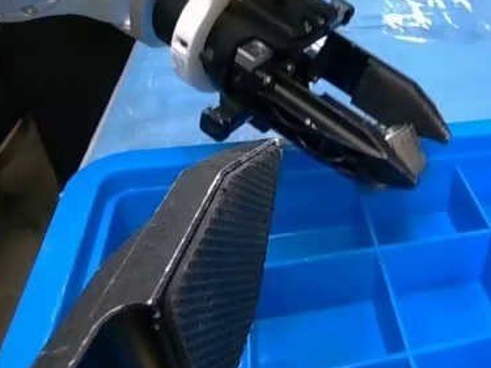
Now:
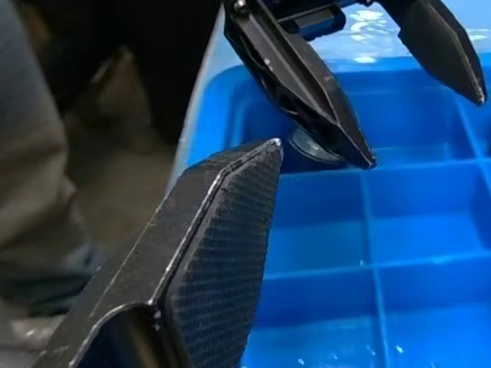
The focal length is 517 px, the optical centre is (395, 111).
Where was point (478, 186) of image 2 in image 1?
[382, 277]
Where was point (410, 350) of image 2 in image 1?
out of view
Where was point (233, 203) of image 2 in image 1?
on the gripper
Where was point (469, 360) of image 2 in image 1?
out of view
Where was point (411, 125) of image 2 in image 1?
[313, 209]
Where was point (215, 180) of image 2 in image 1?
on the gripper
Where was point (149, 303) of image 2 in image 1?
on the gripper
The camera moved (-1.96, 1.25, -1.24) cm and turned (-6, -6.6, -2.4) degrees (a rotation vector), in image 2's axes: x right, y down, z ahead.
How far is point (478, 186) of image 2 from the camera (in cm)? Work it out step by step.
In image 1: (382, 277)
Lens distortion: small
Without the rotation = (382, 277) rotated by (6, 6.6, 2.4) degrees = (436, 220)
Shift in x = 436 - 478 = -42 px
Pixels from centre = 436 - 395 = 41 px
Depth = (focal length * move right - pixels from centre * move ahead) / shift = (517 * (-1.96) - 41 * (-1.24)) / (-42) = (-1013.32 - (-50.84)) / (-42) = -962.48 / (-42) = 22.9 cm
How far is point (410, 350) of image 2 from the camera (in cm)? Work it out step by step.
In image 1: out of view, so can't triangulate
Depth by eye: about 19.2 cm
